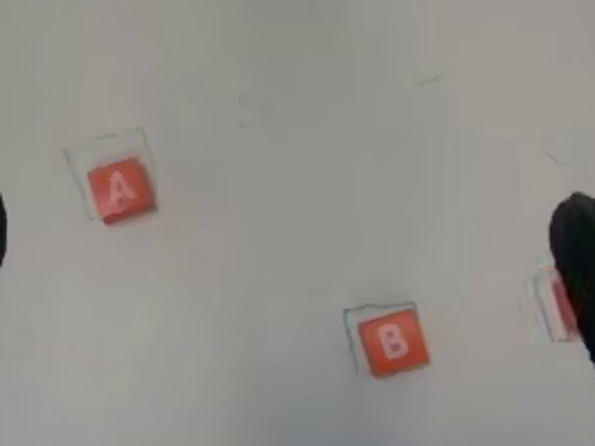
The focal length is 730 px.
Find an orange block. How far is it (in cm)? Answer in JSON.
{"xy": [393, 341], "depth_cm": 39.0}
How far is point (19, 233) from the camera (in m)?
0.420
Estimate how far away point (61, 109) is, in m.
0.435
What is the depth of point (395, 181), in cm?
42.2
